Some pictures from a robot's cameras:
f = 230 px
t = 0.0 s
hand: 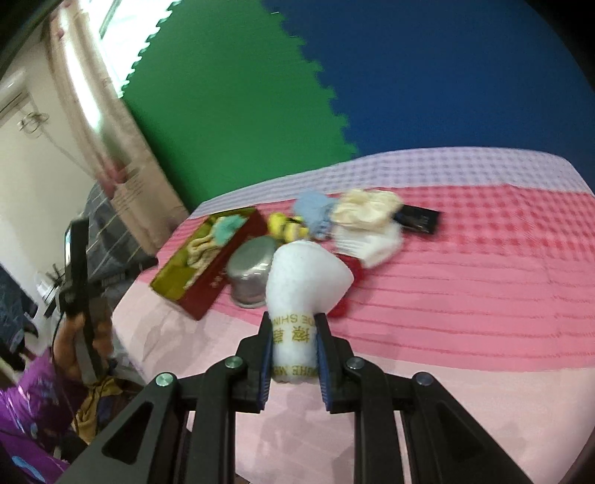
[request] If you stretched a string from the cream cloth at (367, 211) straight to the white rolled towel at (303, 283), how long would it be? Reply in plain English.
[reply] Best guess: 15.7 cm.
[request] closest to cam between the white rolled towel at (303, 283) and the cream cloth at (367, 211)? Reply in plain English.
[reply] the white rolled towel
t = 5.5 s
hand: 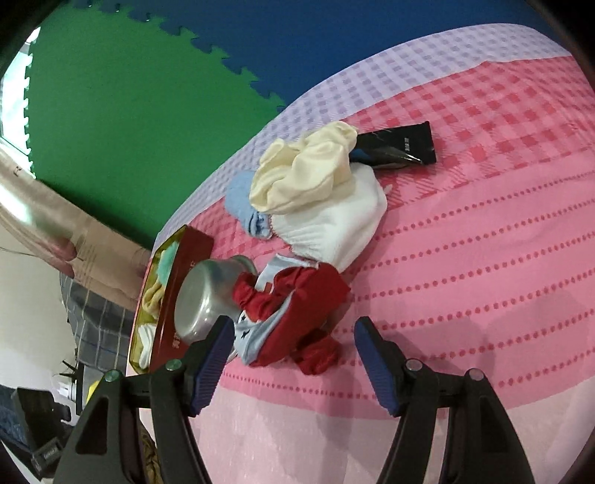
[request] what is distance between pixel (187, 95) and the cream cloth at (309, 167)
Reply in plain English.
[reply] Somewhere around 40.5 cm.
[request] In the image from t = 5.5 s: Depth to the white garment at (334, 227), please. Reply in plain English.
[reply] I'd say 12.7 cm.
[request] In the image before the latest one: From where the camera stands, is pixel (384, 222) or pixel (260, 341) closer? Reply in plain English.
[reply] That's pixel (260, 341).
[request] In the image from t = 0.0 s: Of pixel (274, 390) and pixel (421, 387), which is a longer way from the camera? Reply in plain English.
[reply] The farther one is pixel (274, 390).
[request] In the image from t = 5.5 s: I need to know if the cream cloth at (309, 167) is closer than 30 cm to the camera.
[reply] Yes
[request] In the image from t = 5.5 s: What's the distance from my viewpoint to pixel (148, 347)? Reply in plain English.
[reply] Close to 30.9 cm.
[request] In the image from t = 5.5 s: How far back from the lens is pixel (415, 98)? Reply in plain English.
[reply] About 16.4 cm from the camera.
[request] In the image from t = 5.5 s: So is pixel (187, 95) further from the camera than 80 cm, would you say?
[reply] No
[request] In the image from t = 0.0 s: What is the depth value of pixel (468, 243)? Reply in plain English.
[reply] The depth is 20.7 cm.
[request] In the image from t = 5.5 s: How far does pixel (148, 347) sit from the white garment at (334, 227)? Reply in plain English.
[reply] Approximately 36.3 cm.
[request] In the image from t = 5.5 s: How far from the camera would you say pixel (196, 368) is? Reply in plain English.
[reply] The camera is 7.2 cm from pixel (196, 368).
